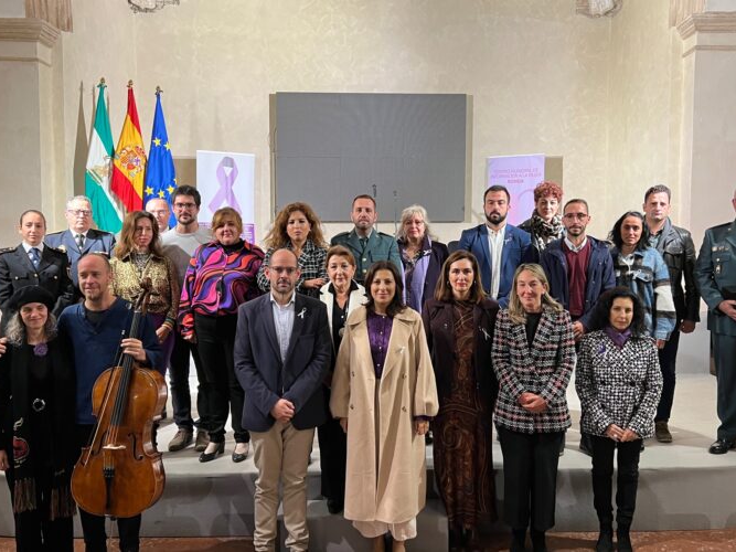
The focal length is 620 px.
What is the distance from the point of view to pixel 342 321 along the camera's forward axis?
303 cm

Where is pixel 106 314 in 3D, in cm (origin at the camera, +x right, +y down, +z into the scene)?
(-108, 16, 261)

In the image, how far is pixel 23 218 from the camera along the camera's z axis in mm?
3672

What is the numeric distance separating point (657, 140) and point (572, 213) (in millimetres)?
3502

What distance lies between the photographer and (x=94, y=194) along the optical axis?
603 cm

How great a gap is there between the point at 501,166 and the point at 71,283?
5.09 m

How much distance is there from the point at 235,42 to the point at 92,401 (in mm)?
5781

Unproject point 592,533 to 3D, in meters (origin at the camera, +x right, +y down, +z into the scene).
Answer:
(1.17, 1.35, 3.25)

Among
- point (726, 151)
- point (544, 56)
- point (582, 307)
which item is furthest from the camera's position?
point (544, 56)

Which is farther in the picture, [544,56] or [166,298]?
[544,56]

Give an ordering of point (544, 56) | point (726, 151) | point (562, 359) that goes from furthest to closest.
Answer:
1. point (544, 56)
2. point (726, 151)
3. point (562, 359)

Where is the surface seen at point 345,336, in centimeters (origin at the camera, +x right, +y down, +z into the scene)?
(-10, 27, 285)

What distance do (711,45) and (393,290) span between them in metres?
4.46

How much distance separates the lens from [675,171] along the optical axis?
578 centimetres

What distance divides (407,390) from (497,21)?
593 cm

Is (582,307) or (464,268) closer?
(464,268)

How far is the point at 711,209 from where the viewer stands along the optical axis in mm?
5545

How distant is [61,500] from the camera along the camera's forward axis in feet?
8.41

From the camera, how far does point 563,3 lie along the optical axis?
734cm

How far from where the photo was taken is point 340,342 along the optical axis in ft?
9.87

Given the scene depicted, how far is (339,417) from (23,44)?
15.0 ft

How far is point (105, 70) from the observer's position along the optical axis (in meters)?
6.59
